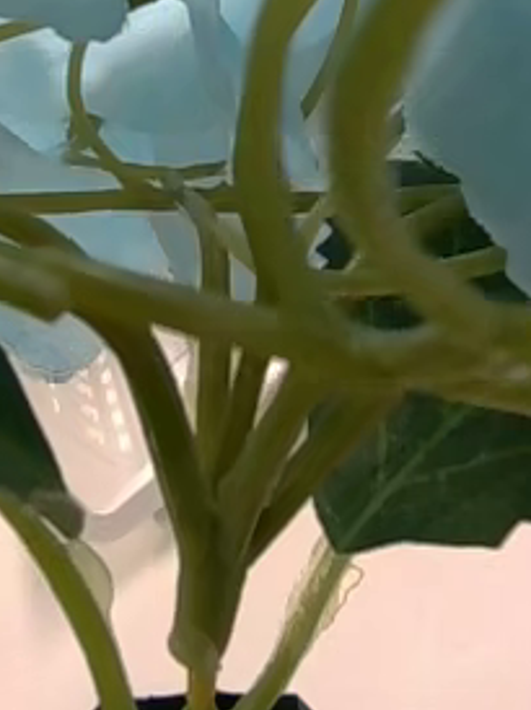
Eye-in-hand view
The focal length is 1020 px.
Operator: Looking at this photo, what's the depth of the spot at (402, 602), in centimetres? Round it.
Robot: 49cm
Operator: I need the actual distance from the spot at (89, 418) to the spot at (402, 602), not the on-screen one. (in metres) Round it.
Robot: 0.27m
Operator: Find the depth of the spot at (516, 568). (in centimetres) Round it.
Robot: 47cm
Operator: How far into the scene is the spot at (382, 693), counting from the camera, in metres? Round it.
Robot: 0.47m
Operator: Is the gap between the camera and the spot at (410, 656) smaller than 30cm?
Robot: No
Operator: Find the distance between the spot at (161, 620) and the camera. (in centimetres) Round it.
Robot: 58cm
